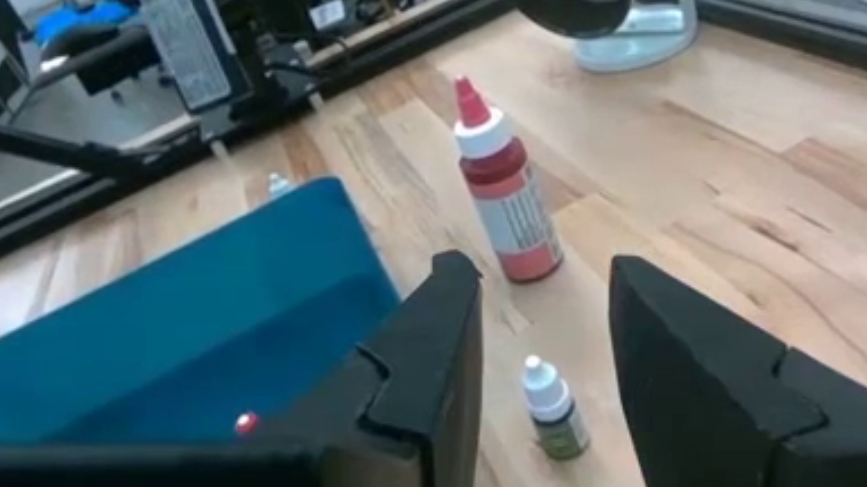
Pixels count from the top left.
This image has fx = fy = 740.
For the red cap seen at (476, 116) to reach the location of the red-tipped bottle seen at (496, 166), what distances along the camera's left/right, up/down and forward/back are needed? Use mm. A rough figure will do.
10 mm right / 25 mm down / 2 mm forward.
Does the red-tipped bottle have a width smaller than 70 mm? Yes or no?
Yes.
